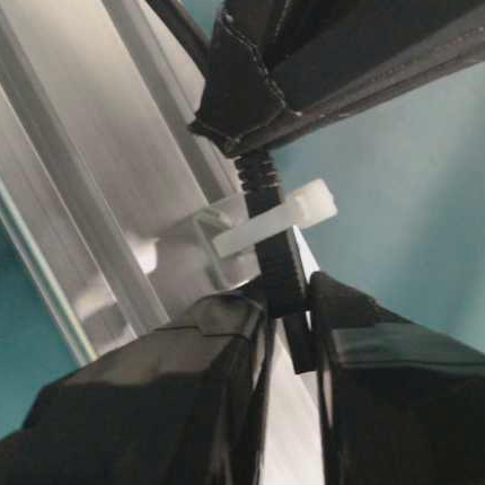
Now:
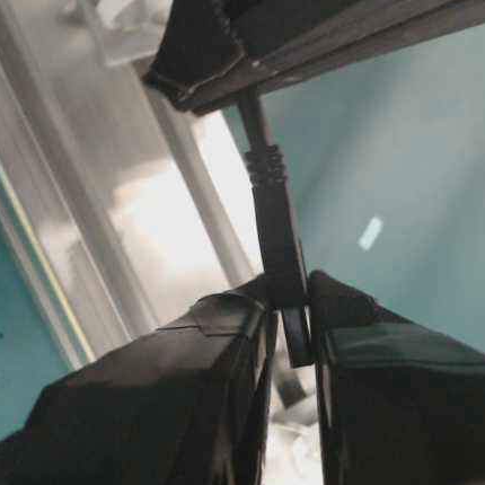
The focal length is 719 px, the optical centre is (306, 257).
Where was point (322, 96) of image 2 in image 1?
[441, 251]
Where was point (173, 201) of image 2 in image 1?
[302, 419]
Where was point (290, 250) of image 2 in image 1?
moved
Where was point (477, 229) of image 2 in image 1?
out of view
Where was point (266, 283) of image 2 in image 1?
on the gripper
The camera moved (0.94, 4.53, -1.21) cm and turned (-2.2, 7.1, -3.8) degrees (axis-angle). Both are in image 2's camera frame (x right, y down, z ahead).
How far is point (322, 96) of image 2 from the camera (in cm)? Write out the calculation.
Match in image 1: (441, 251)
Lens distortion: small
With the camera's turn undone = (441, 251) rotated by (2.2, -7.1, 3.8) degrees = (352, 230)
Parallax in y = 230 - 96 = 134 px
Pixels from centre = 230 - 257 = -27 px
Depth = (focal length * move down - pixels from centre * move ahead) / parallax = (719 * 4.53 - (-27) * (-1.21)) / 134 = (3257.07 - 32.67) / 134 = 3224.4 / 134 = 24.1 cm
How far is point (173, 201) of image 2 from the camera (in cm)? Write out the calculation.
Match in image 1: (302, 419)
Lens distortion: small
With the camera's turn undone = (302, 419) rotated by (2.2, -7.1, 3.8) degrees = (203, 388)
Parallax in y = 388 - 201 = 187 px
Pixels from centre = 388 - 257 = 131 px
Depth = (focal length * move down - pixels from centre * move ahead) / parallax = (719 * 4.53 - 131 * (-1.21)) / 187 = (3257.07 - (-158.51)) / 187 = 3415.58 / 187 = 18.3 cm
